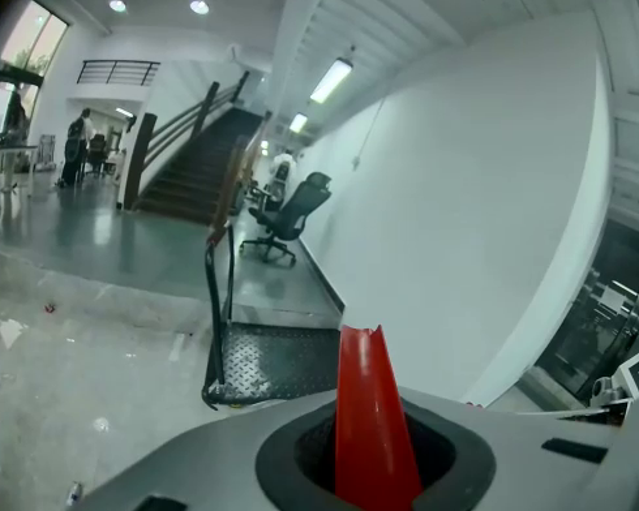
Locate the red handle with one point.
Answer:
(363, 385)

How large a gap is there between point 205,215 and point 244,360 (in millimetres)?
2611

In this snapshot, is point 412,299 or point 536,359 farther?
point 536,359

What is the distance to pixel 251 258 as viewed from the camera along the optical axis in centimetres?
231.5

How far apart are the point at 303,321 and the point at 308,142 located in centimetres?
537.9

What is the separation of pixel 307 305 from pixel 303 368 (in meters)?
0.593

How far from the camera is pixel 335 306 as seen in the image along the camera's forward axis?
69.38 inches

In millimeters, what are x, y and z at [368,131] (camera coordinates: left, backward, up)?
(-525, -2201, 1521)

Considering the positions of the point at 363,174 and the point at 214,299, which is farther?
the point at 363,174

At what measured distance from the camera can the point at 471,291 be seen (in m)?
0.695

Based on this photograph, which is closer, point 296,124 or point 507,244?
point 507,244

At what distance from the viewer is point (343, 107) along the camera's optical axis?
11.556 feet

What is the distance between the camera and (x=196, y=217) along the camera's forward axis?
2941 mm

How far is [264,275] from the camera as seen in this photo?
6.543 ft

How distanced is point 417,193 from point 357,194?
85.8 cm

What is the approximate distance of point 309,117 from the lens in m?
4.566

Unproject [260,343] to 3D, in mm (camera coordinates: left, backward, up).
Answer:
(416, -1253, -575)

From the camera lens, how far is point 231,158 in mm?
2707
